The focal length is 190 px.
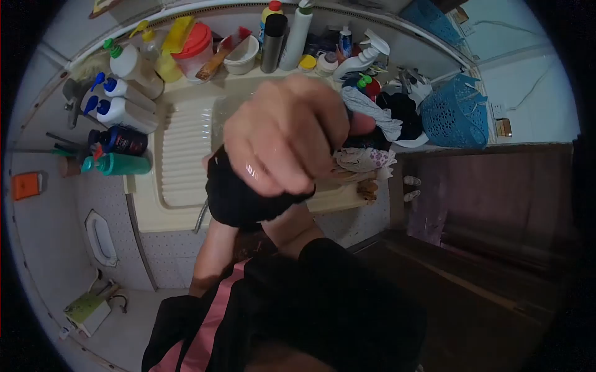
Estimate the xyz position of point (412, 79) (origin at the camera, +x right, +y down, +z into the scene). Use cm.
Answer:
(55.8, -48.7, 68.0)

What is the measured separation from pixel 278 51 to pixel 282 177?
47.6 centimetres

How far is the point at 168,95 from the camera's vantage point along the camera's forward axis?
497mm

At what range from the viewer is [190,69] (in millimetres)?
438

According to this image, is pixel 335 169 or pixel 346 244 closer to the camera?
pixel 335 169

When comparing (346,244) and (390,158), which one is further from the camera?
(346,244)

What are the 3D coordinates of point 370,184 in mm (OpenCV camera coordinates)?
(245, 7, 584)

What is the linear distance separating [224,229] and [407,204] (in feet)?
5.58

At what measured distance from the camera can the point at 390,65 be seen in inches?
25.20

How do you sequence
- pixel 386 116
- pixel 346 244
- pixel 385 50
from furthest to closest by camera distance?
pixel 346 244, pixel 386 116, pixel 385 50

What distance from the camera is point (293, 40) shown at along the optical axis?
0.41m

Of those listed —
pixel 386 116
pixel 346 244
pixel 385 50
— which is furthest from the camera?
pixel 346 244

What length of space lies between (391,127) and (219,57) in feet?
1.79

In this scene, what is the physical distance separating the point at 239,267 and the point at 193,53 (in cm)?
48.6

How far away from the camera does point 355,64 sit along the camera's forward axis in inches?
18.27

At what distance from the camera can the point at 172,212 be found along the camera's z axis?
497 millimetres

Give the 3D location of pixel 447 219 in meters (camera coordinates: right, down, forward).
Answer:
(1.801, 0.439, 1.681)

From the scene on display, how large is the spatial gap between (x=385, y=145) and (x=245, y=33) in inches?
23.98

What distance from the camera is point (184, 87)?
1.647 ft

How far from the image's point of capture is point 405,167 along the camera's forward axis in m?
1.50

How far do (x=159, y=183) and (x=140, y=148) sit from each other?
131mm

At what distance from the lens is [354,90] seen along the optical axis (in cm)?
48.2

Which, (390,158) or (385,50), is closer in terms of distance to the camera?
(385,50)
